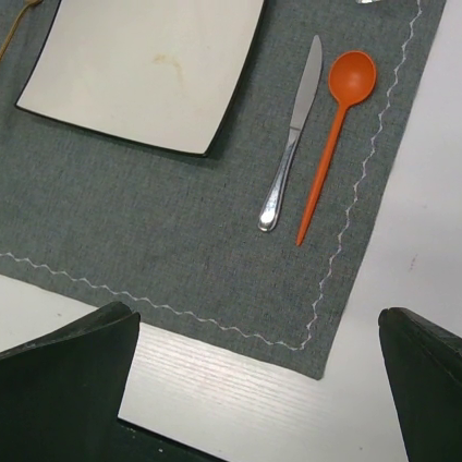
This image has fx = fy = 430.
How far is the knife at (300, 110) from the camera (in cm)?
39.5
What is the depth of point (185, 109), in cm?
39.5
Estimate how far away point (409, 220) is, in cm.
36.2
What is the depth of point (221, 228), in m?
0.39
